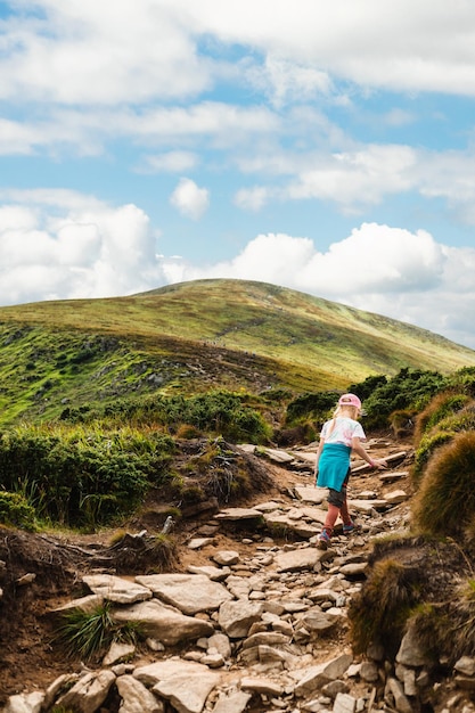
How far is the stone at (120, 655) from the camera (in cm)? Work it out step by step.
Opposite edges: (105, 654), (134, 654)
True span: about 32.0 cm
Span in the image = 134 - 105 = 29 px
Focal length: about 590 px
Depth = focal length * true span / span in the image = 590 * 32.0 / 29 = 651.0 cm
